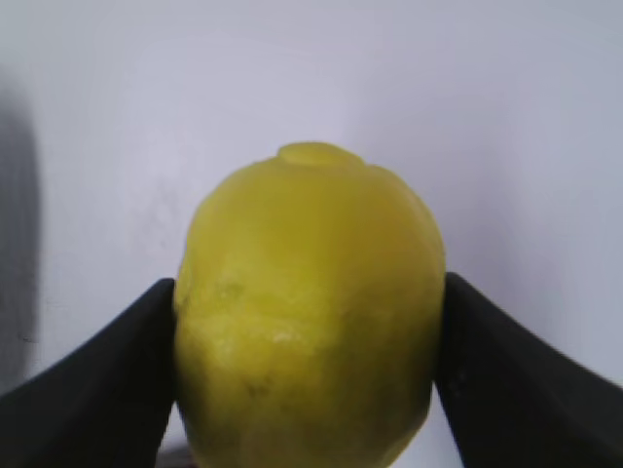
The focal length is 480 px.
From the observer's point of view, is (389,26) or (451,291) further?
(389,26)

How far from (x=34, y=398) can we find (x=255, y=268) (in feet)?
0.13

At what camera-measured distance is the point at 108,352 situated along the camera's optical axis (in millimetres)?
84

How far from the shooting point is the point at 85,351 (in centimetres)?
8.4

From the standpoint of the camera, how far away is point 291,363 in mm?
83

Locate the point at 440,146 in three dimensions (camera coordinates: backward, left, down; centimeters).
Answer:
(-26.0, -6.9, -3.8)

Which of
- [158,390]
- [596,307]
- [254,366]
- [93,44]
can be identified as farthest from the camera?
[596,307]

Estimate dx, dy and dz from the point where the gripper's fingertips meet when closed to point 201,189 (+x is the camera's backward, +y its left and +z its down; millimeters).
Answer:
(-134, 59, -40)

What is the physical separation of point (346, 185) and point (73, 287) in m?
0.22

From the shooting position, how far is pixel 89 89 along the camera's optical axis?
0.803ft

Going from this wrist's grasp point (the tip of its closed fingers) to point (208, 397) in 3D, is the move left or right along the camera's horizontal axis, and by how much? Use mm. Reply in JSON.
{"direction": "left", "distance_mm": 18}

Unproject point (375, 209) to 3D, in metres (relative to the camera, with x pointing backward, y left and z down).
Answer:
(-0.094, -0.012, -0.001)

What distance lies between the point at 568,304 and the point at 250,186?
0.814 feet

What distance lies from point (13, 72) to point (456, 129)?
9.04 inches

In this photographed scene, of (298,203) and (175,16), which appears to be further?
(175,16)

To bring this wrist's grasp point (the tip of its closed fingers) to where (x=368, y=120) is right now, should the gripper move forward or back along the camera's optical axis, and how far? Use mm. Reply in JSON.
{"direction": "forward", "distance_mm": 134}

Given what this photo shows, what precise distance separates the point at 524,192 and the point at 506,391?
0.20 metres

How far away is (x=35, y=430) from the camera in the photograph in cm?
6.2

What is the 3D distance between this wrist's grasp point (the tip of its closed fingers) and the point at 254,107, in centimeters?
15.7

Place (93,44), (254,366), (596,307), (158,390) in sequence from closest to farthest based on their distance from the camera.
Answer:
(254,366), (158,390), (93,44), (596,307)

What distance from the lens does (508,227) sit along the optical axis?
0.27 m

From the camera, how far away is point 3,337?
0.852 ft

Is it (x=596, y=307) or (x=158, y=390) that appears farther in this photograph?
(x=596, y=307)

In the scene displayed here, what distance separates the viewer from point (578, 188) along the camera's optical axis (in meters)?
0.27

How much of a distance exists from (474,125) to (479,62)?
0.106 ft

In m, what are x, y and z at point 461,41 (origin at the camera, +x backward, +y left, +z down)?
(-0.252, -0.078, -0.092)

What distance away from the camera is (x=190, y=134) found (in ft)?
0.82
